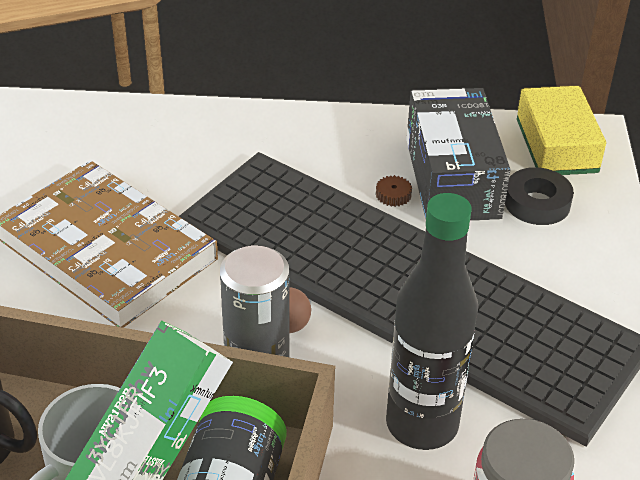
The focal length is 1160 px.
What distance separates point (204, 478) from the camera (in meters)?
0.816

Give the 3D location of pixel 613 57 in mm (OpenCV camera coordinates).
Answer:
(599, -372, 2365)

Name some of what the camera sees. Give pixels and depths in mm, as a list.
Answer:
- keyboard (368, 267): 1052 mm
- can (255, 300): 871 mm

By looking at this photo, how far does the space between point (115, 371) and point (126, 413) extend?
0.170 meters

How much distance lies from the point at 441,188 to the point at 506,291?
0.124 meters

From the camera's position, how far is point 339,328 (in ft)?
3.344

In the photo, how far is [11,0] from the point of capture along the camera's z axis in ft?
6.850

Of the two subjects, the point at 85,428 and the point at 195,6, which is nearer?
the point at 85,428

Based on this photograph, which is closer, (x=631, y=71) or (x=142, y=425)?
(x=142, y=425)

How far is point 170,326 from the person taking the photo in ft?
2.554

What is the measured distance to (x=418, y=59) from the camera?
2790 mm

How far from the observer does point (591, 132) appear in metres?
1.167

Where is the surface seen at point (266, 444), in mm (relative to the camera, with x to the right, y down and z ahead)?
(-39, 150, 852)

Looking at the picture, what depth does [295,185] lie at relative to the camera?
1139 millimetres

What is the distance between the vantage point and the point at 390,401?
917mm

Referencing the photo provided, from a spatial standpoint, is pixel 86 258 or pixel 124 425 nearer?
pixel 124 425

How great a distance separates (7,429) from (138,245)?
0.226 m

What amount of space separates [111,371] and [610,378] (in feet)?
1.349
